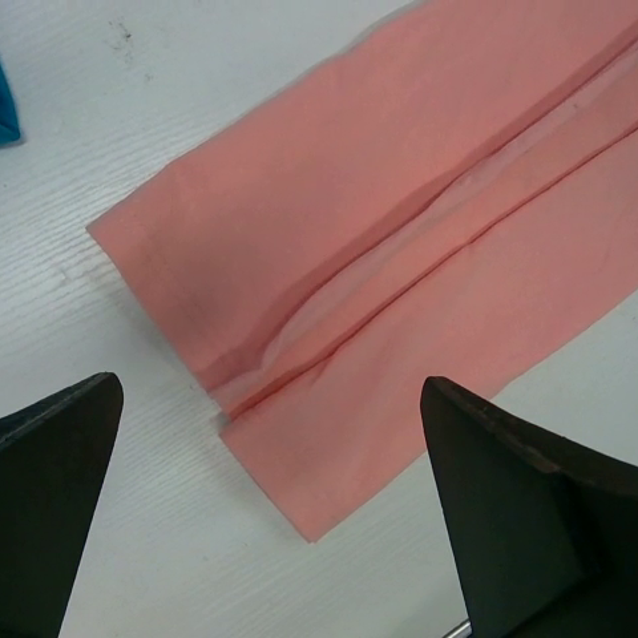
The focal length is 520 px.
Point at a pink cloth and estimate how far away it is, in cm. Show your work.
Location: (382, 233)
Opposite edges: (340, 57), (561, 345)
Span in the image = sqrt((561 - 340)^2 + (345 - 57)^2) = 363 px
True span ≈ 22.6 cm
Depth = focal length * true span / span in the image = 520 * 22.6 / 363 = 32.4 cm
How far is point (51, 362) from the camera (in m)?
0.27
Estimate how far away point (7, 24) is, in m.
0.25
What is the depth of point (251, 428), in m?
0.29
